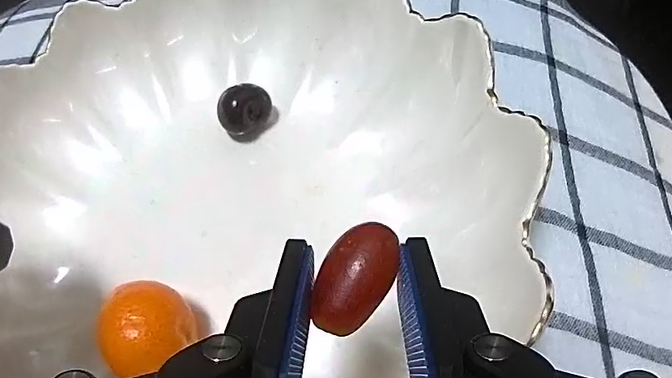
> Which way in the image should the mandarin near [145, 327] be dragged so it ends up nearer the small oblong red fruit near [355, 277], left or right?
Right.
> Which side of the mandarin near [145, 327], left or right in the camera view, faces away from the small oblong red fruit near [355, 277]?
Left.
